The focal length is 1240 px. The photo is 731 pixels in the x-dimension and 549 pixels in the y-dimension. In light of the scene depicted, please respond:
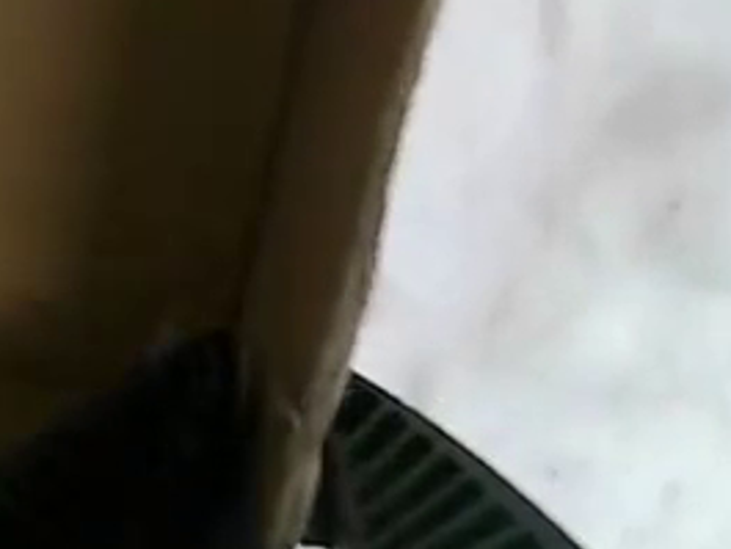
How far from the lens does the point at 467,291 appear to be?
0.154 metres

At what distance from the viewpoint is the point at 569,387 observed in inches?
6.28

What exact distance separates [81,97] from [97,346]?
0.106 feet

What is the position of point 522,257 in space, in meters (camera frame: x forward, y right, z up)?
(0.153, 0.019, 0.002)

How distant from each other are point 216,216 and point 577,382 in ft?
0.166

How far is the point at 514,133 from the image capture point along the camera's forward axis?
0.147 m

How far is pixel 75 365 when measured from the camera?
0.158 meters

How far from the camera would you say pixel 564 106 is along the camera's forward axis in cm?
14.6

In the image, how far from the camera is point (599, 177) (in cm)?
14.9

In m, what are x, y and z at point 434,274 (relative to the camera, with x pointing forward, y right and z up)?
(0.154, 0.008, 0.000)

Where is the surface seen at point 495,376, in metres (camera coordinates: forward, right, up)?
(0.159, 0.016, -0.013)

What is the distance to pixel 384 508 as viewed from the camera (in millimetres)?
111

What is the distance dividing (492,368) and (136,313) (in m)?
0.046

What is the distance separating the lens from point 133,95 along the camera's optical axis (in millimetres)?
146

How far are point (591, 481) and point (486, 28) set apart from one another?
0.202 feet

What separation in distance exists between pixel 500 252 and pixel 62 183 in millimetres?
54

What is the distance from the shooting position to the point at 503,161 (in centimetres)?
14.9
